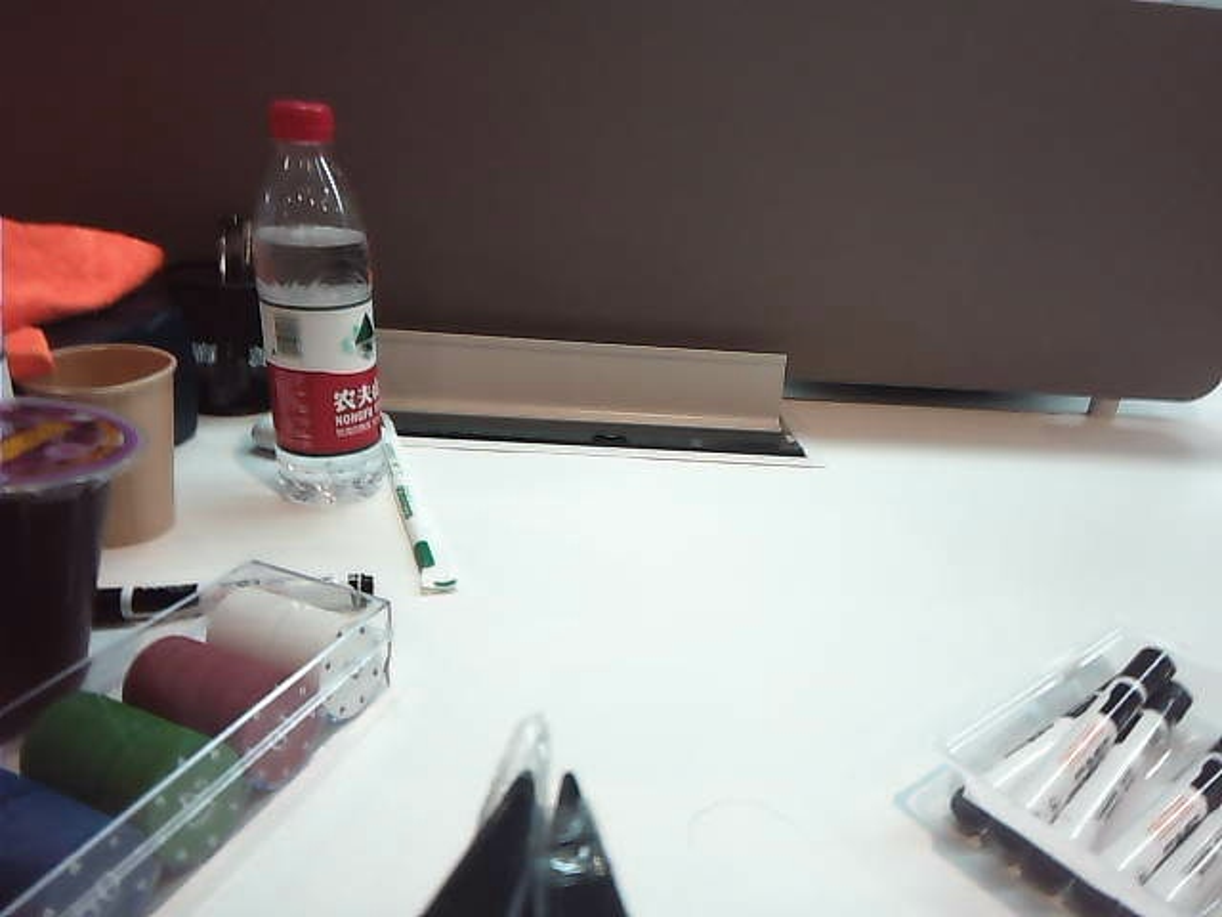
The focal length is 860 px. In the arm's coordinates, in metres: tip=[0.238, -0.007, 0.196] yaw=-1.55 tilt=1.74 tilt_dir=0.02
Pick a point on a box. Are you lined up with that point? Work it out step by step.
Box: at (993, 726)
Going straight down, the gripper lands: below the picture
Offset right in the picture ≈ 0.171 m
Offset up in the picture ≈ 0.237 m
Picture right, in the arm's axes = (cos(yaw), sin(yaw)) = (cos(-1.55), sin(-1.55)) = (0.021, -1.000)
Picture up, in the arm's axes = (-sin(yaw), cos(yaw)) = (1.000, 0.021)
Move = offset right × picture right + offset up × picture up = 0.171 × (0.021, -1.000) + 0.237 × (1.000, 0.021) = (0.241, -0.166) m
Goal = tip + move = (0.238, -0.007) + (0.241, -0.166) = (0.479, -0.173) m
Length of the move = √(0.241² + (-0.166)²) = 0.293 m
Lined up (within 0.02 m)? 0.293 ≥ 0.02, so no
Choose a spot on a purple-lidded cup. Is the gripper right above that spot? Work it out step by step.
Purple-lidded cup: at (48, 554)
Going straight down, the gripper lands: below the picture
Offset right in the picture ≈ -0.191 m
Offset up in the picture ≈ 0.198 m
Picture right, in the arm's axes = (cos(yaw), sin(yaw)) = (cos(-1.55), sin(-1.55)) = (0.021, -1.000)
Picture up, in the arm's axes = (-sin(yaw), cos(yaw)) = (1.000, 0.021)
Move = offset right × picture right + offset up × picture up = -0.191 × (0.021, -1.000) + 0.198 × (1.000, 0.021) = (0.194, 0.195) m
Goal = tip + move = (0.238, -0.007) + (0.194, 0.195) = (0.432, 0.188) m
Length of the move = √(0.194² + 0.195²) = 0.275 m
Lined up (within 0.02 m)? 0.275 ≥ 0.02, so no
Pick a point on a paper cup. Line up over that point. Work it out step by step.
Paper cup: at (115, 430)
Going straight down, the gripper lands: below the picture
Offset right in the picture ≈ -0.184 m
Offset up in the picture ≈ 0.237 m
Picture right, in the arm's axes = (cos(yaw), sin(yaw)) = (cos(-1.55), sin(-1.55)) = (0.021, -1.000)
Picture up, in the arm's axes = (-sin(yaw), cos(yaw)) = (1.000, 0.021)
Move = offset right × picture right + offset up × picture up = -0.184 × (0.021, -1.000) + 0.237 × (1.000, 0.021) = (0.233, 0.189) m
Goal = tip + move = (0.238, -0.007) + (0.233, 0.189) = (0.471, 0.182) m
Length of the move = √(0.233² + 0.189²) = 0.300 m
Lined up to begin with (within 0.02 m)? 0.300 ≥ 0.02, so no
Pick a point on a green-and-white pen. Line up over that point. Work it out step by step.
Green-and-white pen: at (415, 518)
Going straight down, the gripper lands: below the picture
Offset right in the picture ≈ -0.113 m
Offset up in the picture ≈ 0.392 m
Picture right, in the arm's axes = (cos(yaw), sin(yaw)) = (cos(-1.55), sin(-1.55)) = (0.021, -1.000)
Picture up, in the arm's axes = (-sin(yaw), cos(yaw)) = (1.000, 0.021)
Move = offset right × picture right + offset up × picture up = -0.113 × (0.021, -1.000) + 0.392 × (1.000, 0.021) = (0.390, 0.121) m
Goal = tip + move = (0.238, -0.007) + (0.390, 0.121) = (0.628, 0.114) m
Length of the move = √(0.390² + 0.121²) = 0.408 m
Lined up to begin with (within 0.02 m)? 0.408 ≥ 0.02, so no
